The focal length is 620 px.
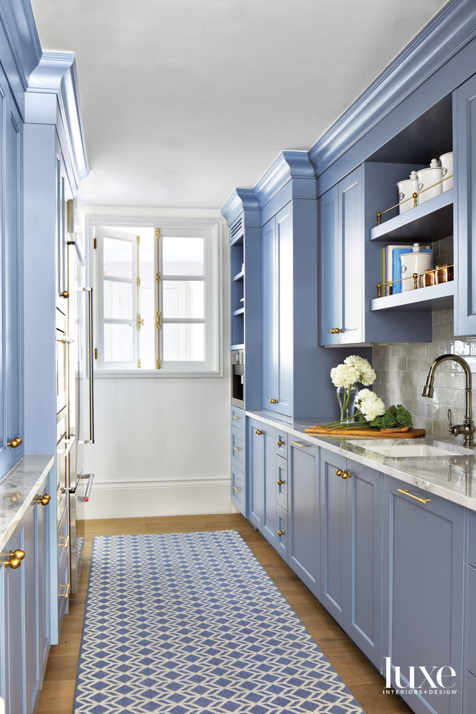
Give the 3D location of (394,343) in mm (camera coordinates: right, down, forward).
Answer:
(781, -70, 3080)

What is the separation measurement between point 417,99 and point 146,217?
10.2 ft

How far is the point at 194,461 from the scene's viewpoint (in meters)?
5.23

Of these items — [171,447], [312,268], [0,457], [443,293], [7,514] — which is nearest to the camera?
[7,514]

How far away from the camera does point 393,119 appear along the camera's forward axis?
267 centimetres

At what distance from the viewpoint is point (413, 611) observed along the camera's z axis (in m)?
1.99

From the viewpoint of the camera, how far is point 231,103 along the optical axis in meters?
3.02

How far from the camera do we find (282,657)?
2.63 metres

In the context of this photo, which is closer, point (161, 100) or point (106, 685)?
point (106, 685)

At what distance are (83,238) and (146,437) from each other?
1708mm

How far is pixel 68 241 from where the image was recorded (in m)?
3.14

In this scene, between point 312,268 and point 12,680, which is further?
point 312,268

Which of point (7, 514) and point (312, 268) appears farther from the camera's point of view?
point (312, 268)

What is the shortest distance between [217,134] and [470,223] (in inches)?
72.0

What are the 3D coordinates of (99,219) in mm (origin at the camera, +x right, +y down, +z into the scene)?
(-1139, -1134, 5070)

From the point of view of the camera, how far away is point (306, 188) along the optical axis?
12.2ft

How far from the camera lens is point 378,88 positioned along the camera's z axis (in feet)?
8.79

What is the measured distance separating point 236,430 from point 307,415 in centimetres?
134

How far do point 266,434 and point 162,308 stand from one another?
5.57ft

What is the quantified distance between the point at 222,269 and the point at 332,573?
3.08 meters

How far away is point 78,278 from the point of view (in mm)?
3699

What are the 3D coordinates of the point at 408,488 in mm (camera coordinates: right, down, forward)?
(560, 433, 2021)

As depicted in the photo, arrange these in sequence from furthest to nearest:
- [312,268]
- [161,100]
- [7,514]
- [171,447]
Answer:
[171,447] → [312,268] → [161,100] → [7,514]
